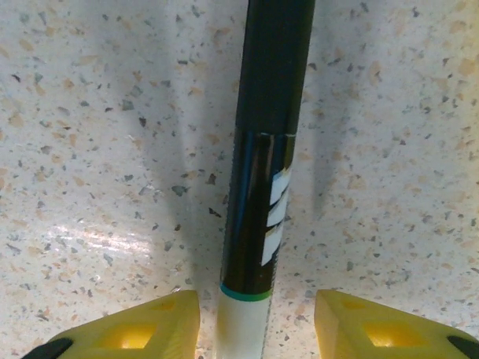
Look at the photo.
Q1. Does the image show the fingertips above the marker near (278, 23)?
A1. No

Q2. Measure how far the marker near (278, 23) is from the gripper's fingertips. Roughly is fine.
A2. About 8 centimeters

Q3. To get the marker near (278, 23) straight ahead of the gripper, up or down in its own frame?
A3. Up

